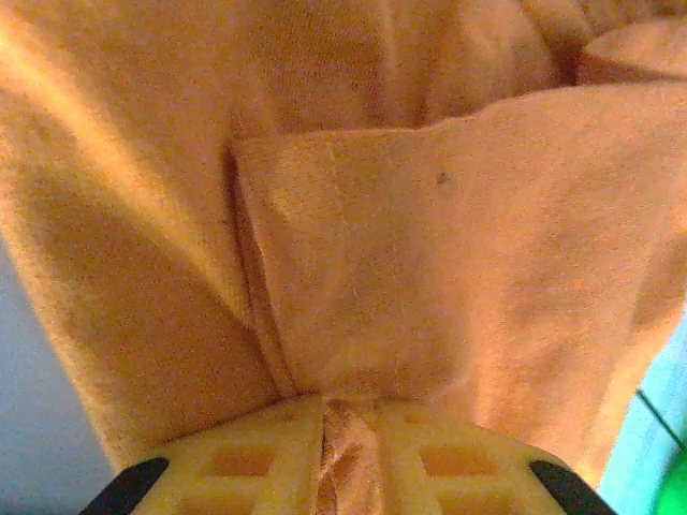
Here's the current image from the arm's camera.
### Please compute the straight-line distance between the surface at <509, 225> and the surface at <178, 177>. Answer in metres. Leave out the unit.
0.069

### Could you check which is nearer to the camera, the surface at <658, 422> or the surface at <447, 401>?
surface at <447, 401>

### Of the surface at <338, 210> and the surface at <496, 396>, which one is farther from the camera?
surface at <496, 396>

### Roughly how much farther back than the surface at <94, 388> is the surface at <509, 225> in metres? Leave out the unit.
0.030

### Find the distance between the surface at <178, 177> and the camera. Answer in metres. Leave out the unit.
0.060

